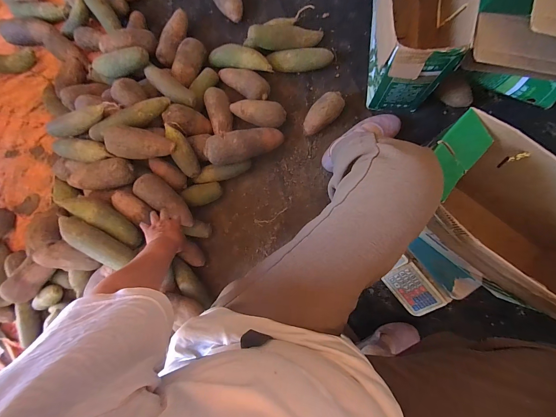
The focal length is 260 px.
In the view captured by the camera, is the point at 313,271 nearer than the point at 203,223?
Yes

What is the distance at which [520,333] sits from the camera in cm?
65.1

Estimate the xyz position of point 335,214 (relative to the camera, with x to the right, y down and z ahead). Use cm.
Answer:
(7.3, 0.7, 33.9)

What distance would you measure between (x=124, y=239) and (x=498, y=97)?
3.338 feet

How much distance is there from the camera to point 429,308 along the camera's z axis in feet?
2.167

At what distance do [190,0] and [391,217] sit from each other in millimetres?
959

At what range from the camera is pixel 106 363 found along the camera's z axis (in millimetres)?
182

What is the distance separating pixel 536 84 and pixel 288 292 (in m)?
0.779

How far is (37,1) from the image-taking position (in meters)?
0.861

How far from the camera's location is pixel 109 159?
635 mm

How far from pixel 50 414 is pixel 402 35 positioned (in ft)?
3.177

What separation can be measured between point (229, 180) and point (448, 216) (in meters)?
0.557

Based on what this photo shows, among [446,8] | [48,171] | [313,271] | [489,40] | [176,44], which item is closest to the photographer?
[313,271]

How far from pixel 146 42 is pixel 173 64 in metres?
0.109

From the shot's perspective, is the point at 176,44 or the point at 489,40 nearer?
the point at 489,40

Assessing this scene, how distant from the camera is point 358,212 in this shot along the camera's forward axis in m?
0.314

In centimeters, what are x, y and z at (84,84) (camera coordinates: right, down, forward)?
(-59.8, -38.2, 82.0)

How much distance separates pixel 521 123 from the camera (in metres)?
0.702

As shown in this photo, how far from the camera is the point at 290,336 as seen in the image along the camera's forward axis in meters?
0.333

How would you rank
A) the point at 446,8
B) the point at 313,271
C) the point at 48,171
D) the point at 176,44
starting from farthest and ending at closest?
the point at 48,171 > the point at 176,44 > the point at 446,8 > the point at 313,271

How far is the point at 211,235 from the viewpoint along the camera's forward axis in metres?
0.766

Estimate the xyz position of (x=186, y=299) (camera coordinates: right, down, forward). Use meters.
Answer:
(-0.240, 0.237, 0.694)
